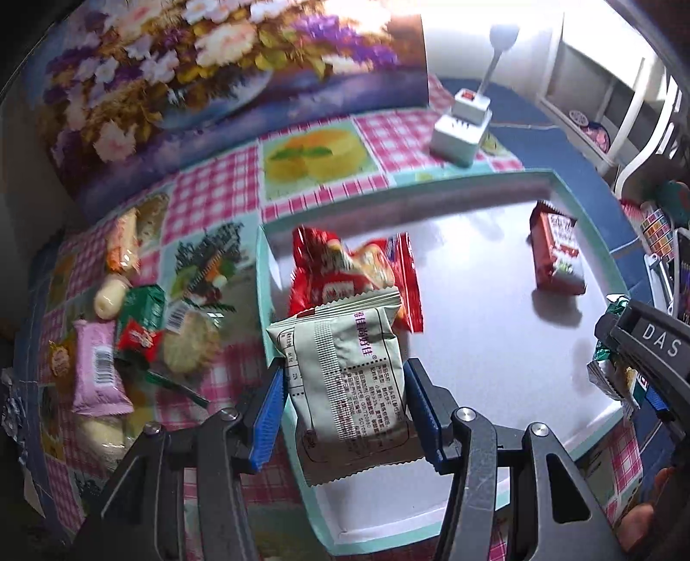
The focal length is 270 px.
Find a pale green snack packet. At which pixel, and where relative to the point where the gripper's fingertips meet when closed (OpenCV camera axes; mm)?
(345,380), offset (1, -2, -30)

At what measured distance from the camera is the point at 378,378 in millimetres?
101

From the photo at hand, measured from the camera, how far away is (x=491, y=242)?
0.189 m

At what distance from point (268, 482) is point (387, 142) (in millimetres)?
329

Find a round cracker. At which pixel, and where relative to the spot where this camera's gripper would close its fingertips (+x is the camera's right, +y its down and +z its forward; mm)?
[190,343], offset (-110, -1, 35)

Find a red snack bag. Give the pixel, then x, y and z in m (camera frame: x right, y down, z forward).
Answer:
(345, 272), at (0.001, -0.013, 0.143)

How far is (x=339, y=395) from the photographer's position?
0.098 m

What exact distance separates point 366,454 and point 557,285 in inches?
7.03

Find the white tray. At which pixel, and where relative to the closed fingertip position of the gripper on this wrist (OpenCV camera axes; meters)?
(496,242), offset (0.126, -0.079, 0.059)

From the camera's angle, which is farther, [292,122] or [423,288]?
[292,122]

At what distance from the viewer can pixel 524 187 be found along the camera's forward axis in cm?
19.9

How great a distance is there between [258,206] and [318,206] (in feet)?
0.268

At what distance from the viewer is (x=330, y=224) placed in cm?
19.9

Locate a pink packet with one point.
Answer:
[97, 371]

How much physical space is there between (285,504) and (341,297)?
0.145 meters

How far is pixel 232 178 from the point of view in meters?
0.257

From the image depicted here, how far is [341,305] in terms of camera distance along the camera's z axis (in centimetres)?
11.5

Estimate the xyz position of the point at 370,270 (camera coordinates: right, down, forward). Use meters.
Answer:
(0.015, -0.014, 0.145)

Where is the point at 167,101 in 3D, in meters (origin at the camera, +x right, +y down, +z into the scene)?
(-0.221, -0.244, 0.206)

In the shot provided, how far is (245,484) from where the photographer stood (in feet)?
0.467

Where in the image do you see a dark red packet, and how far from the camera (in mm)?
(556, 255), 151 mm

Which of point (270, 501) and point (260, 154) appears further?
point (260, 154)

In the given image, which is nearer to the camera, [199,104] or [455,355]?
[455,355]
